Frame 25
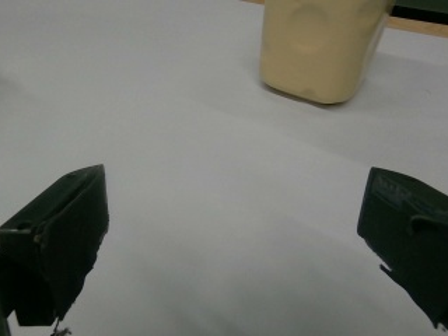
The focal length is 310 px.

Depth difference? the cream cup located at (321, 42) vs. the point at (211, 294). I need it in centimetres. Depth difference is 6.8 centimetres.
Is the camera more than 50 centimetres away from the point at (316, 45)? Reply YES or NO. NO.
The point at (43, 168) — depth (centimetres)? It's 21.4 centimetres away.
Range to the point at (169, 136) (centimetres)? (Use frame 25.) The point at (169, 136) sits about 24.0 centimetres away.
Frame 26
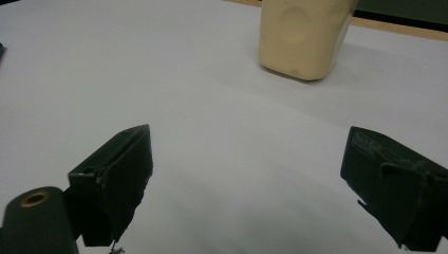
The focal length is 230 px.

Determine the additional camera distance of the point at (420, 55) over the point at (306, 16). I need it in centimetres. 9.1 centimetres behind.
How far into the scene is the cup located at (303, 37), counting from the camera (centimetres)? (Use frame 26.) I'd say 22.5 centimetres.
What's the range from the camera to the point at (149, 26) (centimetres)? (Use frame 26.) The point at (149, 26) sits about 39.0 centimetres away.
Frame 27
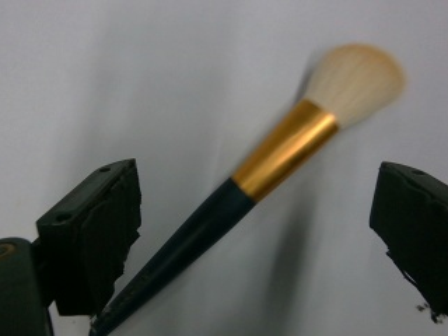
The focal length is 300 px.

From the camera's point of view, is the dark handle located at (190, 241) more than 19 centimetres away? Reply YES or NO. NO.
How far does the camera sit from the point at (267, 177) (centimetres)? The camera is 12.9 centimetres from the point at (267, 177).
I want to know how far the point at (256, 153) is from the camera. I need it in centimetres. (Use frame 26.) About 19.6 centimetres.
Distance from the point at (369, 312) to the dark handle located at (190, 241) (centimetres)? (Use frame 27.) The distance is about 8.8 centimetres.
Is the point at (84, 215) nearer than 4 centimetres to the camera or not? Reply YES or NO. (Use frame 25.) NO.
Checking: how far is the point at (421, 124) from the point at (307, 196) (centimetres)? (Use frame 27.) Somewhere around 6.2 centimetres.
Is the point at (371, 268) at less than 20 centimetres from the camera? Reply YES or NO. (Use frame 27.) YES.
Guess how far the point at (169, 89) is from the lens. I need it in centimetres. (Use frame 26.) I'd estimate 26.3 centimetres.
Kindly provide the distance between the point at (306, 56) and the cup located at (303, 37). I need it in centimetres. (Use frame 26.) The distance is about 2.0 centimetres.
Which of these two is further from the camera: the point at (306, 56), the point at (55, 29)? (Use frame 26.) The point at (55, 29) sits farther back.
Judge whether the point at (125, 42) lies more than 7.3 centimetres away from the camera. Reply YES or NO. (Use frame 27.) YES.
